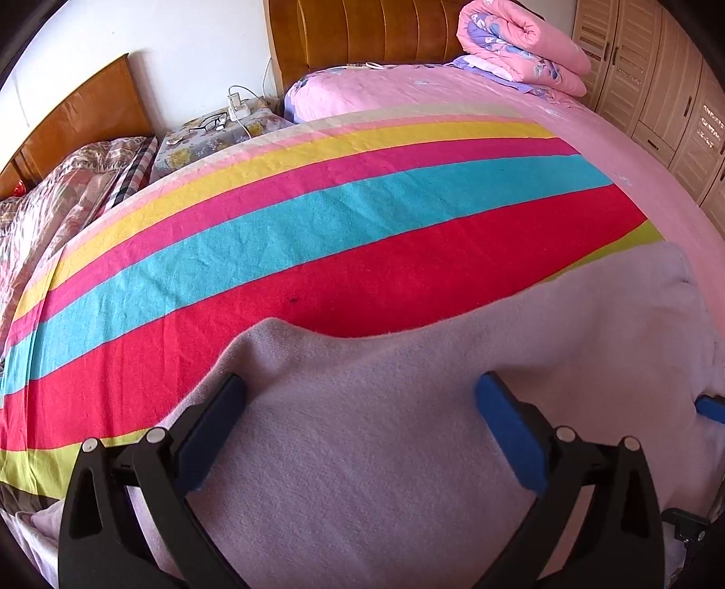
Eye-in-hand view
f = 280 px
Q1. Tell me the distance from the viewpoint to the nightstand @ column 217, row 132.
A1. 76.6 centimeters

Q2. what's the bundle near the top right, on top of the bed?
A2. a folded, rolled-up quilt

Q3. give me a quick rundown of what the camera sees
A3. It's a bedroom, with a plain mauve cloth up close at the gripper fingers and a brightly striped sheet spread out behind it. Further back are two brown headboards, a small table with cables on it between them, and a rolled-up pink quilt on the bed. Light brown cupboard doors run along the right side.

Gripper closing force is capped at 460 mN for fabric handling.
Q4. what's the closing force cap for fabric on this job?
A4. 460 mN

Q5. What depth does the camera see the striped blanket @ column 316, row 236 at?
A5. 16.8 centimeters

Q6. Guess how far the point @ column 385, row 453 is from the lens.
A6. 9.2 centimeters

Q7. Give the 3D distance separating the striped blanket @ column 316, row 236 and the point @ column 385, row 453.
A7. 12.7 centimeters

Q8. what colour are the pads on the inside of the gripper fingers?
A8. The pads are blue.

